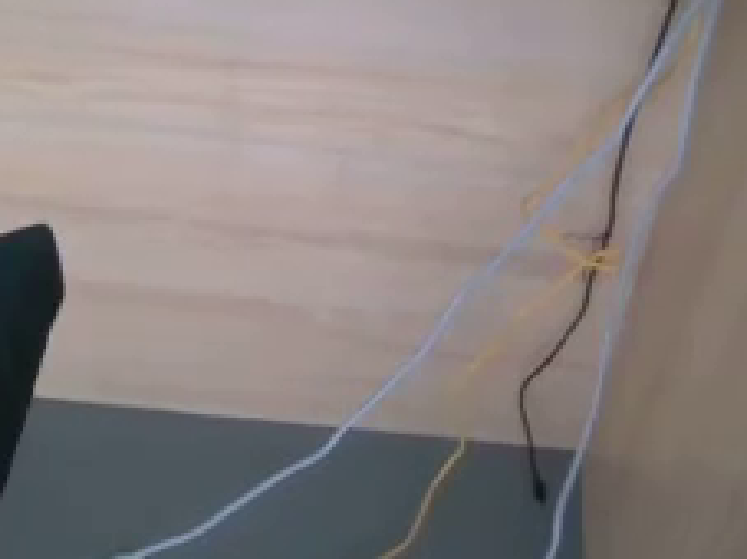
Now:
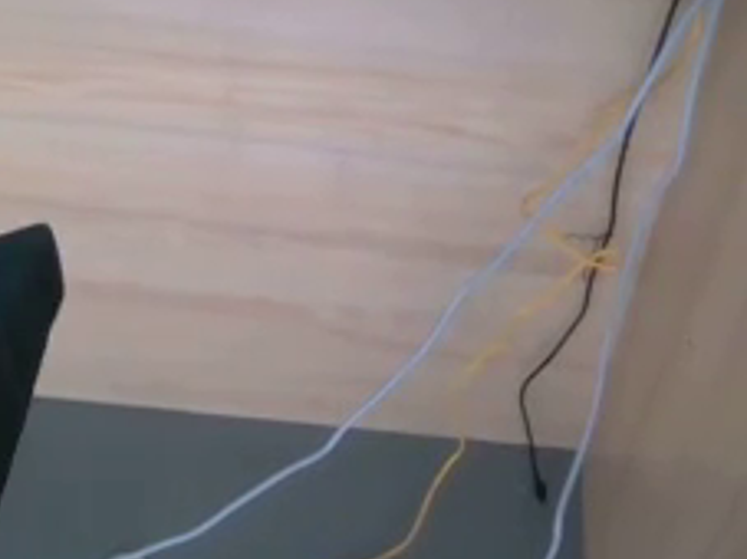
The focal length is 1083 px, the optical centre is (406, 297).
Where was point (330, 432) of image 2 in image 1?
[330, 433]
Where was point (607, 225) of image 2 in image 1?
[606, 225]
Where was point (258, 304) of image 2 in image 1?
[257, 304]
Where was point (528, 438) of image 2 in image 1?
[527, 439]
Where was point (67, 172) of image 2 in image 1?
[68, 173]
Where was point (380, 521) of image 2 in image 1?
[379, 521]
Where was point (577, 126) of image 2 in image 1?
[576, 127]
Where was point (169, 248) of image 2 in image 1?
[168, 249]
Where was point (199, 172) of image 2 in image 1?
[198, 173]
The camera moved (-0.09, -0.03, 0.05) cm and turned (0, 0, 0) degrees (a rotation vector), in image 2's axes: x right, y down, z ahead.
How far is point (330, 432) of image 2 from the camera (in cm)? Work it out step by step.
In image 1: (330, 433)
Lens distortion: small
Without the rotation = (330, 433) rotated by (0, 0, 0) degrees = (330, 433)
Disparity in y = 433 - 432 = 1 px, too small to triangulate
Depth: about 132.0 cm
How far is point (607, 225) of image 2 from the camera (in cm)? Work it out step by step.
In image 1: (606, 225)
Lens distortion: small
Without the rotation = (606, 225) rotated by (0, 0, 0) degrees = (606, 225)
Disparity in x = 606 - 607 = -1 px, too small to triangulate
Depth: about 105.1 cm
